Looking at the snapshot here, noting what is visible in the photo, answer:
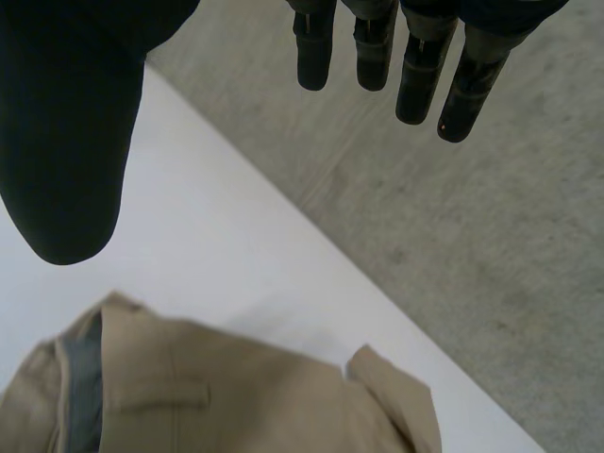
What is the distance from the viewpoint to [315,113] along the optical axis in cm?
73.0

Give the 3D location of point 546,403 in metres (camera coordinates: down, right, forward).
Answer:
(0.297, 0.409, 0.606)

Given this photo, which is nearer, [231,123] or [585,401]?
[585,401]

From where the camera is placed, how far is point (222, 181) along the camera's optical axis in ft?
2.286

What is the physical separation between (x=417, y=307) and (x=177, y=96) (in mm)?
696

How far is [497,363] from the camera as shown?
0.634 meters

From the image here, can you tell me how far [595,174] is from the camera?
532 mm

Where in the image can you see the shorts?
(237, 397)

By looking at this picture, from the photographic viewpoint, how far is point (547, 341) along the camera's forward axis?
0.593m

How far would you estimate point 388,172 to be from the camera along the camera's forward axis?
67.7cm

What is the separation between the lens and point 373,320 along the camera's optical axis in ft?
2.046

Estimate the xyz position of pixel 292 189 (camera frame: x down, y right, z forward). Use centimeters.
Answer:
(-7.1, -1.4, 77.8)

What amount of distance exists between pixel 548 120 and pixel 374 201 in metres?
0.298

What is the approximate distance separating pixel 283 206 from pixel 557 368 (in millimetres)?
545

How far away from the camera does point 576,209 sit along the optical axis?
54.9cm

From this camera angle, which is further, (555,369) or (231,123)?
(231,123)

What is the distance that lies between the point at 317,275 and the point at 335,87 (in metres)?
0.354
